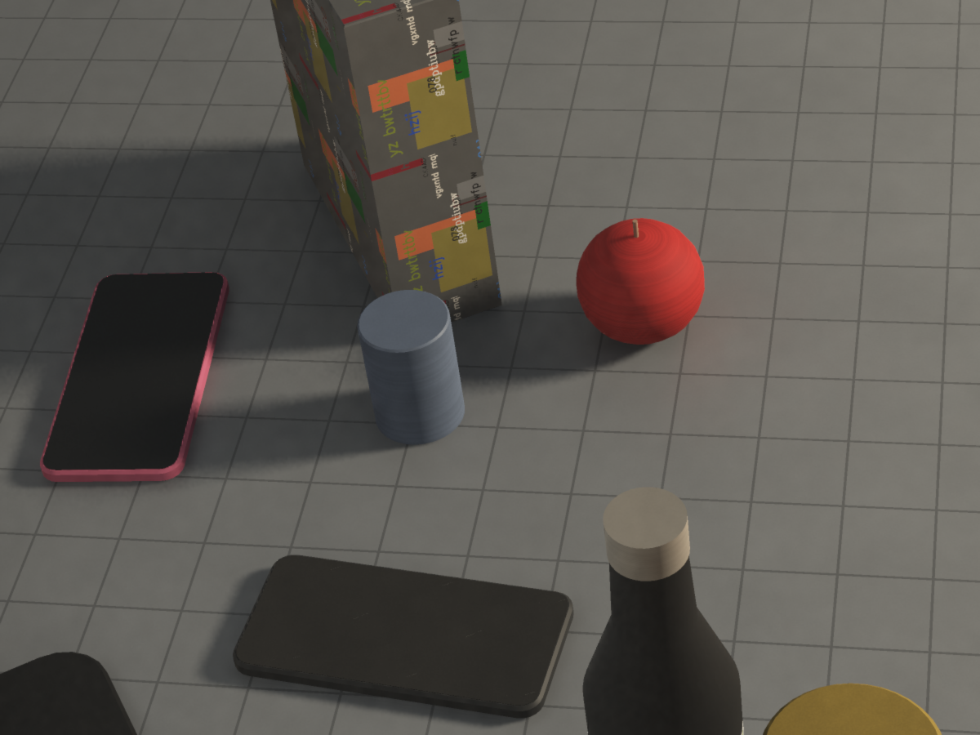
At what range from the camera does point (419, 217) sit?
4.087 ft

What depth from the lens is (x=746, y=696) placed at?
1.093 m

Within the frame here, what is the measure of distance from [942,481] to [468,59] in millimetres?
448

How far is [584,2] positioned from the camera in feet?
4.933

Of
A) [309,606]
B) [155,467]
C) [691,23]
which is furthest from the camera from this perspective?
[691,23]

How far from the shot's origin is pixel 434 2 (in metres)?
1.167

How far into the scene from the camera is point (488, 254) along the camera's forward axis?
4.194ft

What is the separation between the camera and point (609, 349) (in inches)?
50.02

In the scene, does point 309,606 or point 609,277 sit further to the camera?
point 609,277

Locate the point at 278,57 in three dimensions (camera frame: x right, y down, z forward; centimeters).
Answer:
(-13.0, -19.1, 149.7)

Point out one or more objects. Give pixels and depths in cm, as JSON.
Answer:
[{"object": "cylinder", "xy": [412, 367], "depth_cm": 119.7}]

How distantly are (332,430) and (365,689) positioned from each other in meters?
0.179

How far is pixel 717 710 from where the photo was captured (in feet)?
2.973

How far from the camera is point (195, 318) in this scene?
1.312 meters

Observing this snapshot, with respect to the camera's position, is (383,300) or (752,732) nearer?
(752,732)

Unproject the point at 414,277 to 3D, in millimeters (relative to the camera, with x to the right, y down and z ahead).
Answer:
(-39, -47, 1269)

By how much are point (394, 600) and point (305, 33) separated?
0.309 metres

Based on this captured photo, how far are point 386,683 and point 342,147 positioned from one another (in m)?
0.305
